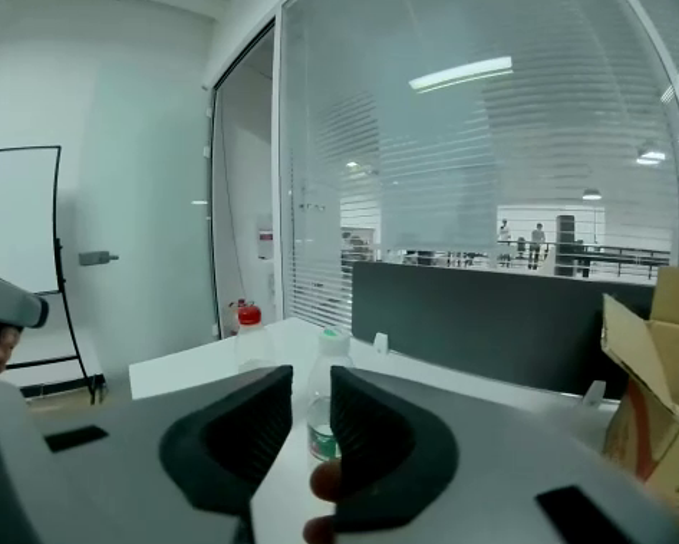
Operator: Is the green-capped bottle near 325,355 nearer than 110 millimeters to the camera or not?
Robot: nope
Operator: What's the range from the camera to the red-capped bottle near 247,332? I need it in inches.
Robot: 10.9 inches
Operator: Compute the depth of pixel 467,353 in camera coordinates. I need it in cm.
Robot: 47.2 centimeters
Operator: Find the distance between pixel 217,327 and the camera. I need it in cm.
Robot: 153.6 centimeters
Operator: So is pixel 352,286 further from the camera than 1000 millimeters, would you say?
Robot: nope
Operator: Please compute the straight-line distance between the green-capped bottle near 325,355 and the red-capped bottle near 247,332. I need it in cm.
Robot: 12.6 centimeters
